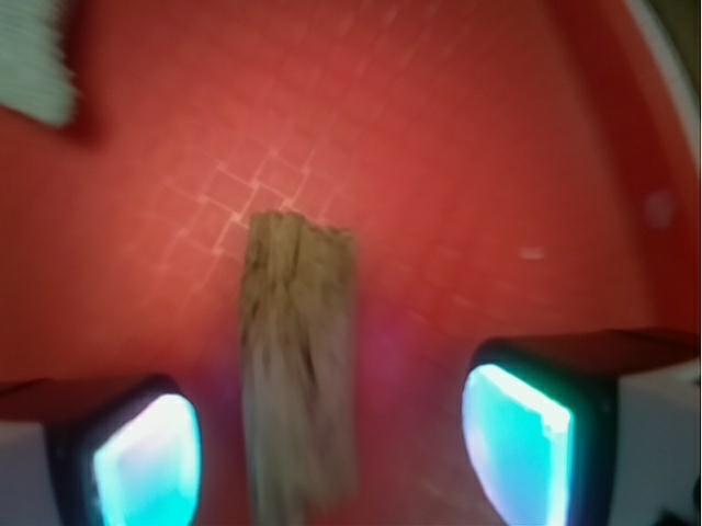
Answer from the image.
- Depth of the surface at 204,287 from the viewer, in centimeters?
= 7.4
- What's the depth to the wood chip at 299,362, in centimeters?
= 6.5
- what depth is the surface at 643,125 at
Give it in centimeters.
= 8.2
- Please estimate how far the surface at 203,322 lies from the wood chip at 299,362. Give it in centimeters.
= 2.3
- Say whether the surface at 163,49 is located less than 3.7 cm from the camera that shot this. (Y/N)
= N.
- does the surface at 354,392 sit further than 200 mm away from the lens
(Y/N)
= N.
